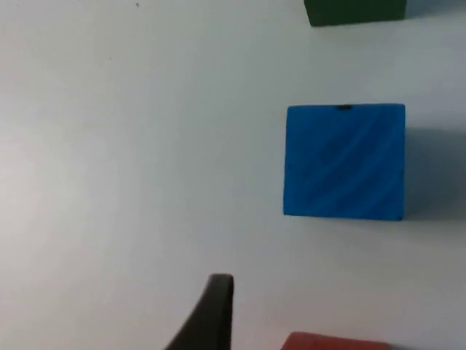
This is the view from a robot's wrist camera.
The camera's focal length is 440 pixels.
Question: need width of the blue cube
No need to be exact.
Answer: 5cm

